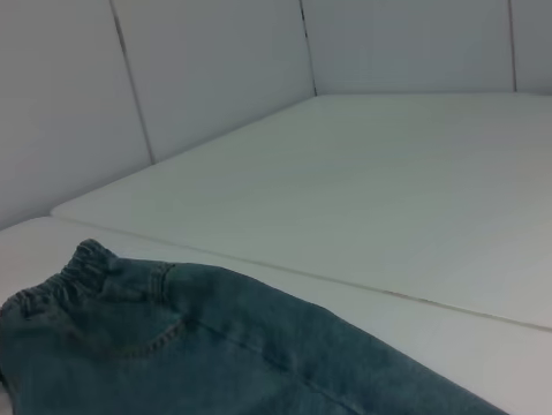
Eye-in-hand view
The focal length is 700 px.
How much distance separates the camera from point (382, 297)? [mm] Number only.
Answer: 530
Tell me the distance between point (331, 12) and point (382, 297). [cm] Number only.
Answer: 73.8
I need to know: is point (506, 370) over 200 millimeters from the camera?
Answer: yes
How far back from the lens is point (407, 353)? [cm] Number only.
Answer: 45.7
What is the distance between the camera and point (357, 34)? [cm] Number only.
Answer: 114.1
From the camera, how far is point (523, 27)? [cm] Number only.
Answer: 95.6
